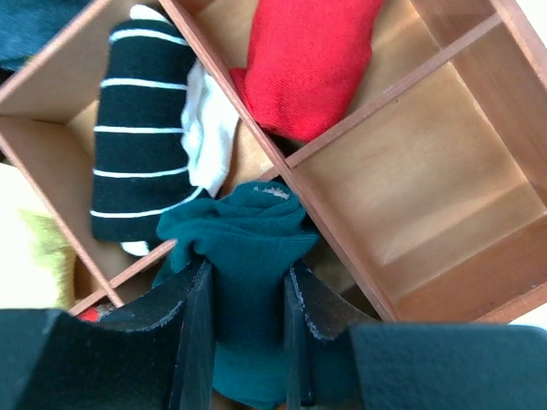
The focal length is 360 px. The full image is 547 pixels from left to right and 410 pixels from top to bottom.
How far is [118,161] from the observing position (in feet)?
0.438

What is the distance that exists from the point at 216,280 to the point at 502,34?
0.122 m

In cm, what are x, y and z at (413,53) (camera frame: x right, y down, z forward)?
(6.1, -6.6, 15.6)

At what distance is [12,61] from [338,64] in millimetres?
124

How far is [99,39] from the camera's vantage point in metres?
0.137

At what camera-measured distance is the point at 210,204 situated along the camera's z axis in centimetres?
12.3

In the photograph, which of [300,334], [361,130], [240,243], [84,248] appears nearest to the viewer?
[300,334]

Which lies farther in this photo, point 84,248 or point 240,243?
point 84,248

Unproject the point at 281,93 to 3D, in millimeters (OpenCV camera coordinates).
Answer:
(3, -38, 123)

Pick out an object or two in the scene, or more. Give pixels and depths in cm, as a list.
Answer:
- dark green sock (252, 230): 11.8 cm
- tray divider (405, 82): 11.7 cm

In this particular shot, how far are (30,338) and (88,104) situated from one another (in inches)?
6.70

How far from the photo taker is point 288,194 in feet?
0.417

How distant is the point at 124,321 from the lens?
7.0 cm

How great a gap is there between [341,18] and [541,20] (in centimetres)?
9.7

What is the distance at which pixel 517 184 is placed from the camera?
159 mm

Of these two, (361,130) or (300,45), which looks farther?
(361,130)

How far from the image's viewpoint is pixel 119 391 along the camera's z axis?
0.160ft

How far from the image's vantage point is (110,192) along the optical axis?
137 mm
